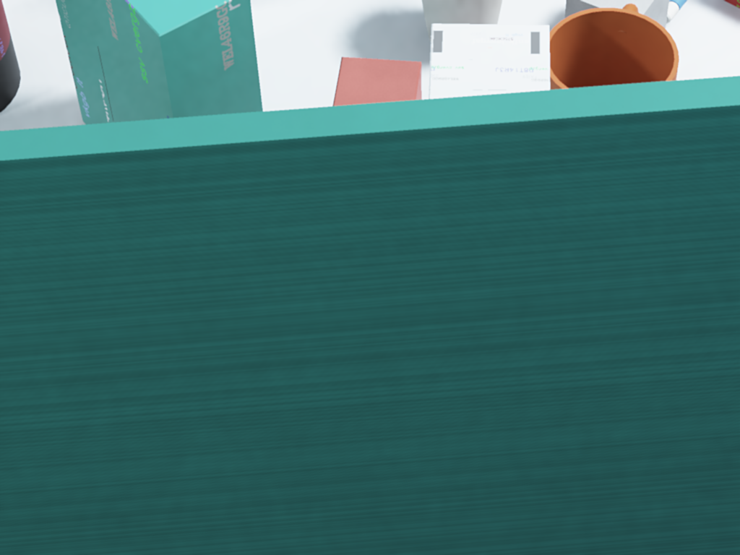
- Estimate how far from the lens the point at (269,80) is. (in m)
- From where the picture was taken, the point at (269,80) is about 1.256 m away.
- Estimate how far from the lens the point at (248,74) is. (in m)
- From where the picture was taken, the point at (248,74) is about 1.079 m away.
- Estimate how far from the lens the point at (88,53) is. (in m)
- From where the picture was taken, the point at (88,53) is about 1.146 m away.
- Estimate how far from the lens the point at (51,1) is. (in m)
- From where the picture was taken, the point at (51,1) is about 1.312 m away.
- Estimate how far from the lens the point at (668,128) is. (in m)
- From where the picture was taken, the point at (668,128) is about 0.922 m away.
